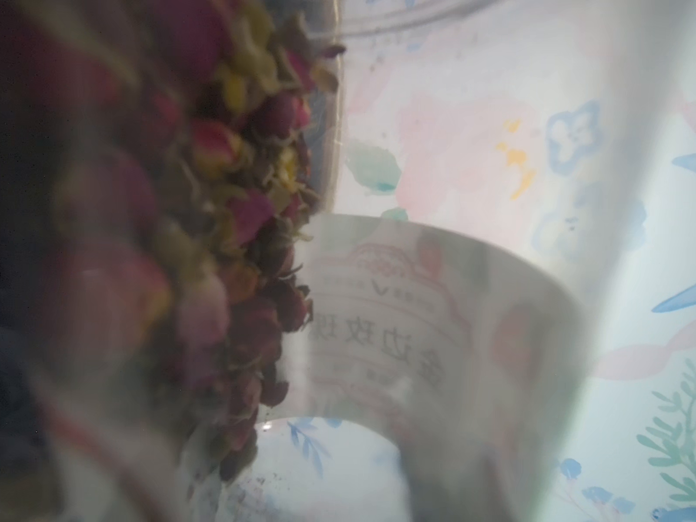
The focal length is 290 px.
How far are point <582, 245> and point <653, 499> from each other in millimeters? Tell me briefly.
About 276 mm, straight-line.
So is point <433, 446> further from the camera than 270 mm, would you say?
no
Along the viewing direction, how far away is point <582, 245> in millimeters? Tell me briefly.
300 mm from the camera.
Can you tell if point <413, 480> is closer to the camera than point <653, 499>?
yes
